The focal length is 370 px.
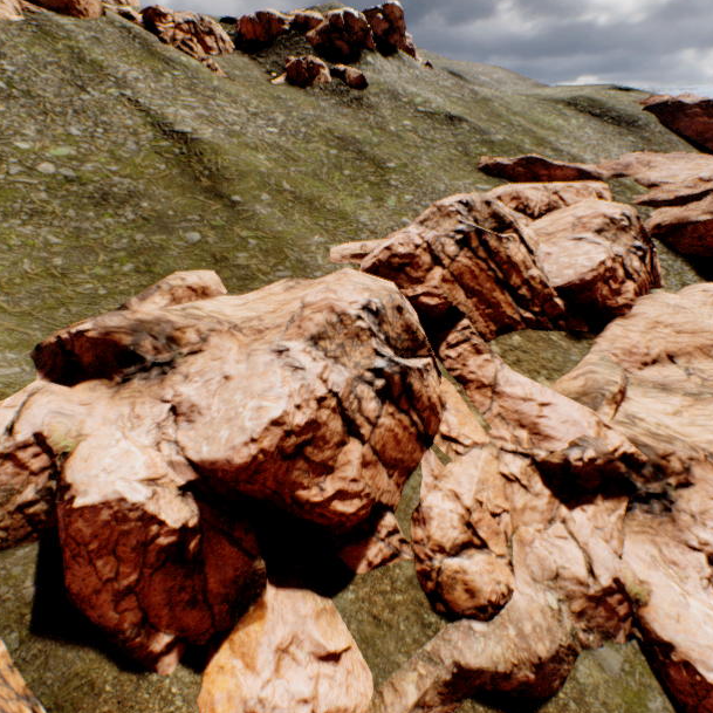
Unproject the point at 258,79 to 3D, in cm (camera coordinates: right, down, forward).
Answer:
(-1425, -4035, 5505)

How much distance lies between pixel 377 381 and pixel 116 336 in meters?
13.9

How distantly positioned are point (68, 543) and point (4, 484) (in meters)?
4.04

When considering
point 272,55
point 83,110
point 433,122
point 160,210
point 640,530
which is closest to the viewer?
point 640,530

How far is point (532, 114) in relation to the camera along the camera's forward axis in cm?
6762

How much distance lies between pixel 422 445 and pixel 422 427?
1.08 metres

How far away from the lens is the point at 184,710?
43.4ft

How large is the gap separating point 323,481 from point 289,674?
22.4ft

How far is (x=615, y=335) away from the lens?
29984mm

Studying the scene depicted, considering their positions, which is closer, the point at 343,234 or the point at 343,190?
the point at 343,234

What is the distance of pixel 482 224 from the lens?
102 ft

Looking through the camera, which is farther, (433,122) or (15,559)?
(433,122)

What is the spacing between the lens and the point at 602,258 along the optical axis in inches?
1216

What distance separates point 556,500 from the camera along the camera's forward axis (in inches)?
800

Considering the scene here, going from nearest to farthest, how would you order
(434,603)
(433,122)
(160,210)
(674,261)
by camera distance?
1. (434,603)
2. (160,210)
3. (674,261)
4. (433,122)

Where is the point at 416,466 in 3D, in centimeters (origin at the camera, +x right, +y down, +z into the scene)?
(340, 624, 2110)

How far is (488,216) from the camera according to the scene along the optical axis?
3120 centimetres

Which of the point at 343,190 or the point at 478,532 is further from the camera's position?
the point at 343,190

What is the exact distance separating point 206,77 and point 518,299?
48462 millimetres

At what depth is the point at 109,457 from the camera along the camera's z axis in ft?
50.8

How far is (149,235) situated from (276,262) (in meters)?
9.95

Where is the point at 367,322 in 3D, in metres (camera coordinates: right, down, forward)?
(0.58, -1.79, 19.89)

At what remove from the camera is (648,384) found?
88.4ft
